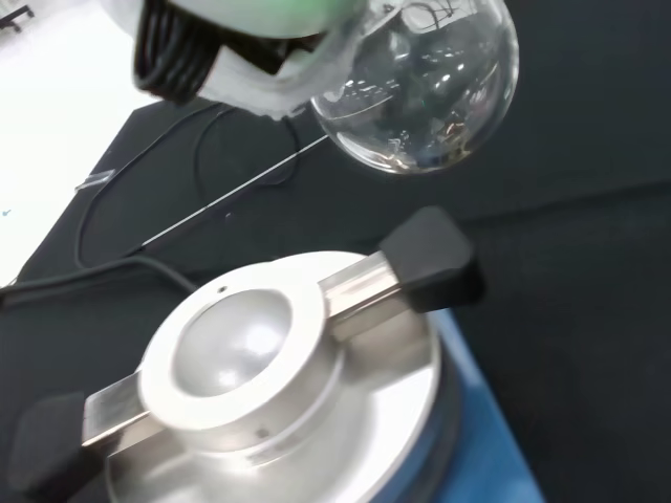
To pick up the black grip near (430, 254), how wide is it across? 2.8 cm
